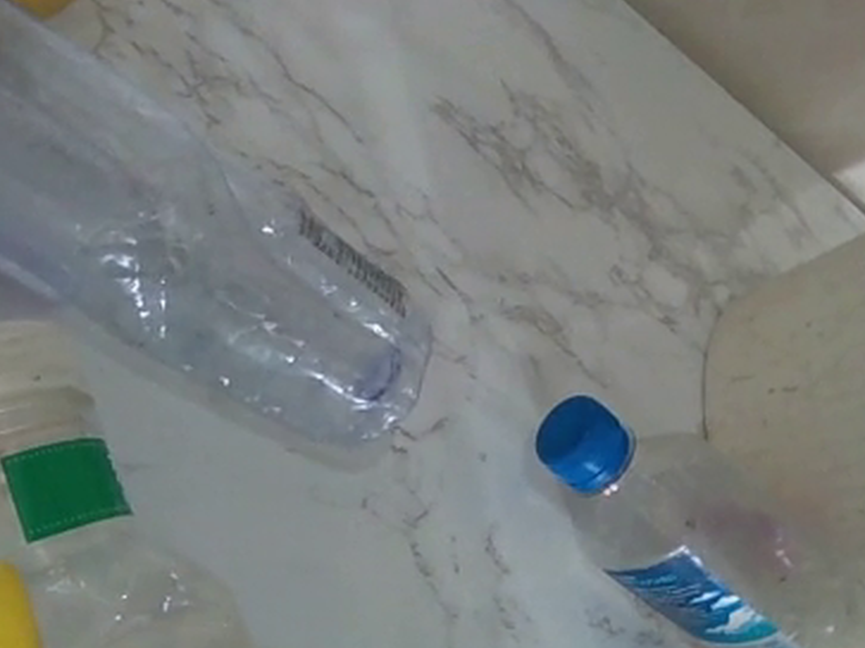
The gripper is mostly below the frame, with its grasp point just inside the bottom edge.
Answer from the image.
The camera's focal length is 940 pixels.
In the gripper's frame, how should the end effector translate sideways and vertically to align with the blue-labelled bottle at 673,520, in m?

0.060 right and 0.152 down

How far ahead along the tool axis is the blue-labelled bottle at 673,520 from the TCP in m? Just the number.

0.189

